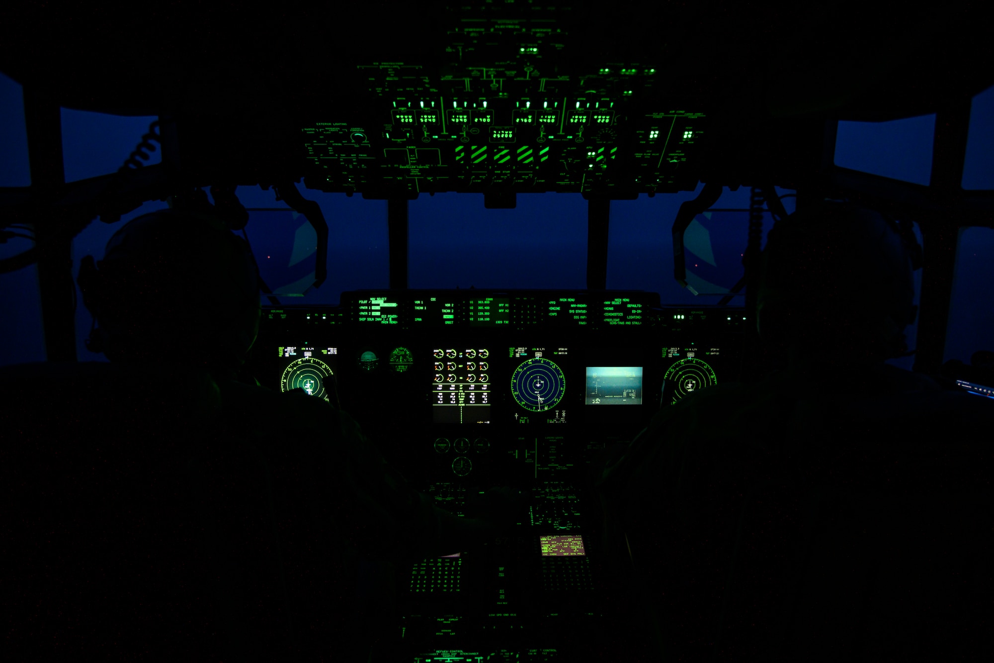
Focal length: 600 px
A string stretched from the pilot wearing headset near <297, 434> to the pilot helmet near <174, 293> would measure 26 cm.
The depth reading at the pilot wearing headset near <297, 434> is 88 cm.
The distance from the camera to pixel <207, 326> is 86 cm.
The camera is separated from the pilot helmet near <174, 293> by 84 cm.
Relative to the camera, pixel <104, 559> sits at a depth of 76 cm.
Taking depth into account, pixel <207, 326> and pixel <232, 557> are 33 cm apart.
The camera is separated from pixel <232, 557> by 83 cm.
